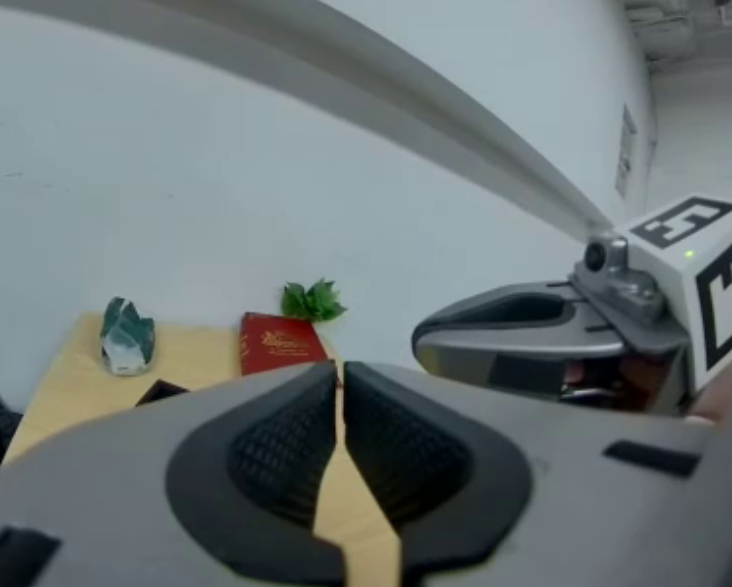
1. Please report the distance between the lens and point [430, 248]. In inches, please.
38.6 inches
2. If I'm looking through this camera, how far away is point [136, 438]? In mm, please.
59 millimeters
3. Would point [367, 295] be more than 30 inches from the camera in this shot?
yes
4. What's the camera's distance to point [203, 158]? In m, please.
0.535 meters
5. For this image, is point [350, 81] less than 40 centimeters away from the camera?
no
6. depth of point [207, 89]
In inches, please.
18.7 inches
